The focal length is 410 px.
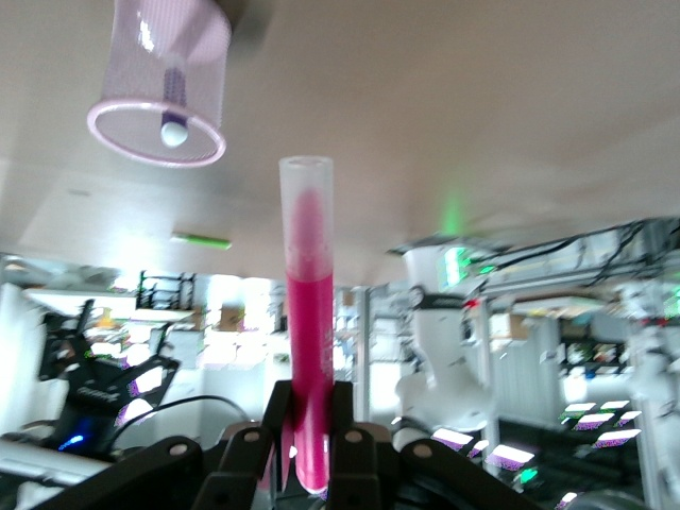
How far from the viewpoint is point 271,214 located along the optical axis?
29.78 inches

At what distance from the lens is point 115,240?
96.1 centimetres

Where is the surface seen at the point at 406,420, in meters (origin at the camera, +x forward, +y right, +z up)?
(0.877, 0.136, -0.350)

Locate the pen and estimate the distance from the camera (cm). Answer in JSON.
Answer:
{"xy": [308, 352], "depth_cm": 13.6}

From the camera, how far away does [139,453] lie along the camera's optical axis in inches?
4.24

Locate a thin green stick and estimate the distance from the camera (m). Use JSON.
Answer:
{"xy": [201, 242], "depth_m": 0.940}

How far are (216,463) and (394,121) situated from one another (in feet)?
1.311

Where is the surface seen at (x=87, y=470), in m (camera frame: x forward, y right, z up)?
(0.466, -0.292, -0.245)

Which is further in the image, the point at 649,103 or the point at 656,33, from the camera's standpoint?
the point at 649,103

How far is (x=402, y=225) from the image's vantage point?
2.681 feet

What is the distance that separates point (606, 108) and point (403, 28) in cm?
24.1

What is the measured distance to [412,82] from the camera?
1.244 ft

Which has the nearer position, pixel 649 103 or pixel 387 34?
pixel 387 34

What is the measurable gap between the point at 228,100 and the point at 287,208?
0.335 meters

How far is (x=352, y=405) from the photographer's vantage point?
142 millimetres

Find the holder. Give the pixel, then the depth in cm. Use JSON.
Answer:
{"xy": [197, 65], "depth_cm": 28.7}

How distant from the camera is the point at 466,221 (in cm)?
78.0

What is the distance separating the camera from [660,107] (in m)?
0.410

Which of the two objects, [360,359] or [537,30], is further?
[360,359]

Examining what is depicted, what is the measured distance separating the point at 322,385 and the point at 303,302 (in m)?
0.032
